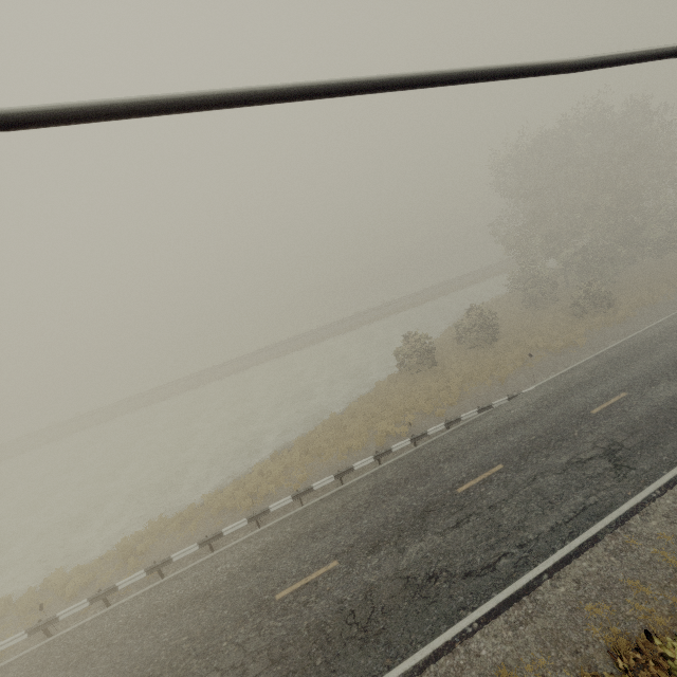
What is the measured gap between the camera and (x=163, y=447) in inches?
1089

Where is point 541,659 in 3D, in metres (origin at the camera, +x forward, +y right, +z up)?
(7.85, 4.70, -7.45)

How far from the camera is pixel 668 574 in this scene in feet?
28.8

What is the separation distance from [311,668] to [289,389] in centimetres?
2309

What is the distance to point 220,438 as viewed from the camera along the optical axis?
25.9m

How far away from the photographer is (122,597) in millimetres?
13320

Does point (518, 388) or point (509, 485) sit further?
point (518, 388)

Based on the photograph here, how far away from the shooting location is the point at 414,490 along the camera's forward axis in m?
13.8

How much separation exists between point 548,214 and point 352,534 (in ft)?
102

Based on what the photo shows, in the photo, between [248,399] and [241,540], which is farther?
[248,399]

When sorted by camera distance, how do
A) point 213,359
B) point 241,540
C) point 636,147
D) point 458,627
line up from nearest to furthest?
point 458,627 → point 241,540 → point 636,147 → point 213,359

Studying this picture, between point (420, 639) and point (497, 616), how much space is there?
214 centimetres

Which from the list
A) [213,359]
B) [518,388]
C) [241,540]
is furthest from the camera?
[213,359]

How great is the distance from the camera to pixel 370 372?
29.2 metres

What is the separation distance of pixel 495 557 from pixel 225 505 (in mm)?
12388

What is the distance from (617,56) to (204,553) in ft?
58.5

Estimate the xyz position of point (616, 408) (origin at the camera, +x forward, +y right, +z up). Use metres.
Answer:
(14.81, 12.15, -3.08)

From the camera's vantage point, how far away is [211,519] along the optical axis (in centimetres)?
1623

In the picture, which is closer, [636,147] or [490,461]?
[490,461]

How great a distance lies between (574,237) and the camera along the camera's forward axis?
1158 inches

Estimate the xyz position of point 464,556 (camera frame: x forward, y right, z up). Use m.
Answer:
(10.55, 3.94, -6.81)
